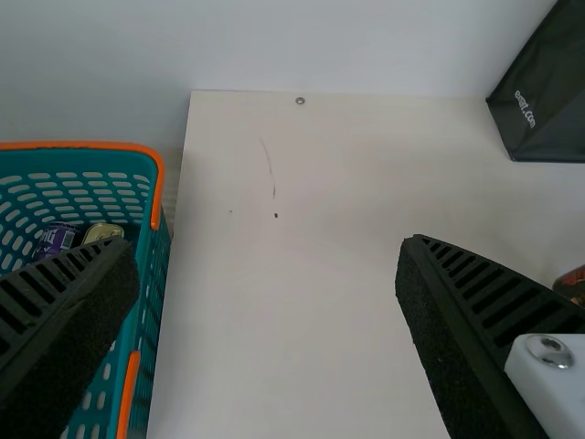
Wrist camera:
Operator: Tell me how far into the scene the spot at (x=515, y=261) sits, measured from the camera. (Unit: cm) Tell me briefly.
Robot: Approximately 43.9 centimetres.
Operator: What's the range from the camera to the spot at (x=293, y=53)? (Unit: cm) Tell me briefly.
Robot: Somewhere near 50.3 centimetres.
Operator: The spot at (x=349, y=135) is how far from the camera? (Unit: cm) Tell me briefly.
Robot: Approximately 52.1 centimetres.
